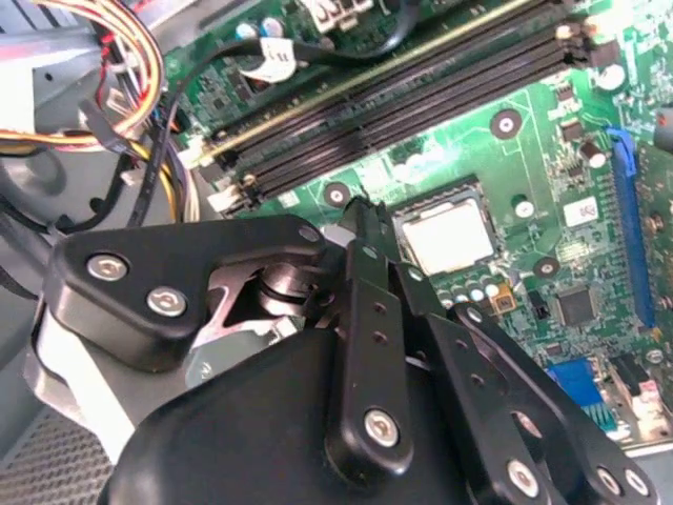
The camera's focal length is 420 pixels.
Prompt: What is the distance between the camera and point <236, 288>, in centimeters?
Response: around 10.2 cm

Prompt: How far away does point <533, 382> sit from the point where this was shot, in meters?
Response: around 0.102 m

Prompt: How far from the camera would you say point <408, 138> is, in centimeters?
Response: around 17.1 cm

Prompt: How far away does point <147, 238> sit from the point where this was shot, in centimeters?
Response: around 8.2 cm

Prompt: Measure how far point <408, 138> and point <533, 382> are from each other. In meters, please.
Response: around 0.107 m

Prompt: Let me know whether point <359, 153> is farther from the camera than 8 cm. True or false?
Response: true

